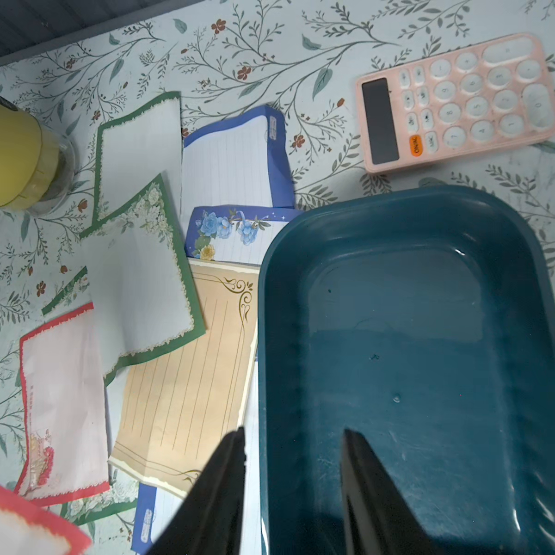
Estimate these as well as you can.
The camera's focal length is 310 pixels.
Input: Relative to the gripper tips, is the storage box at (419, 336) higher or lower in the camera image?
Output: The storage box at (419, 336) is higher in the camera image.
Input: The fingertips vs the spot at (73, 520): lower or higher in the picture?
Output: The fingertips are higher in the picture.
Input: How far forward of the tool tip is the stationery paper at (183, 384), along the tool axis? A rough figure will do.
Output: Roughly 15 centimeters.
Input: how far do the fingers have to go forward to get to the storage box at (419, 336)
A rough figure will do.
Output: I'd say 13 centimeters.
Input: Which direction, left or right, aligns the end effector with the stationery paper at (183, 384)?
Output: From what I can see, left.
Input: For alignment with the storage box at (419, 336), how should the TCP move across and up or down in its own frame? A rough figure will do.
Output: Move 9 centimeters right and 6 centimeters down.
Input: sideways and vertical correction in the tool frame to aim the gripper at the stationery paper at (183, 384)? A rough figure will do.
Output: You'd move 10 centimeters left and 12 centimeters down.
